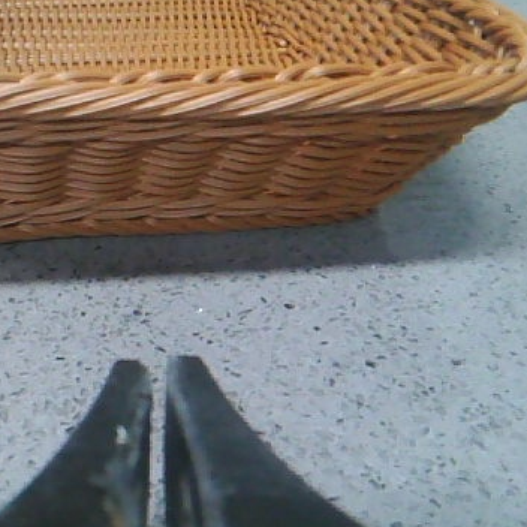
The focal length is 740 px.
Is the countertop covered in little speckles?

Yes, the surface has many small dark speckles.

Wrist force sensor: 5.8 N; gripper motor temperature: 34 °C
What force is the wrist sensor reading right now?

5.8 N

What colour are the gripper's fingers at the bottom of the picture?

Dark grey to black

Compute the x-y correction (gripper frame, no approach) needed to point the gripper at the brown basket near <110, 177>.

I'd say 0.4 inches to the left and 0.5 inches up.

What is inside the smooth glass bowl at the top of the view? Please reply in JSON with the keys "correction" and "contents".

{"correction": "It is a woven basket, not a smooth glass bowl", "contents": "nothing visible in the part that shows"}

